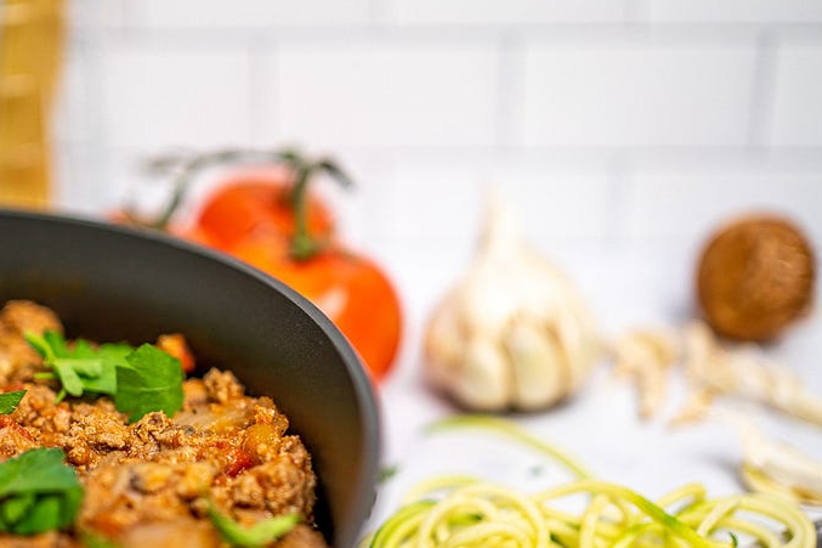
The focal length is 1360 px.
The chopped herb garnish at <114, 373> sits 33.8 centimetres from the camera.
Straight-line distance, the green stem on tomato at <299, 201> to the tomato at <336, 293>: 3.7 centimetres.
Of the two, the tomato at <336, 293> and point <166, 134>, the farther is point <166, 134>.
Measured in 3D, the distance from point <7, 62> to the chopped herb garnish at <114, 373> is 20.4 centimetres.
In the real scene, point <629, 361> and point <791, 411> are separated by 5.7 centimetres, point to point.
The green stem on tomato at <299, 201> is at a depth of 45.2 centimetres.
In camera coordinates, point <791, 411> has a depth of 42.9 centimetres.
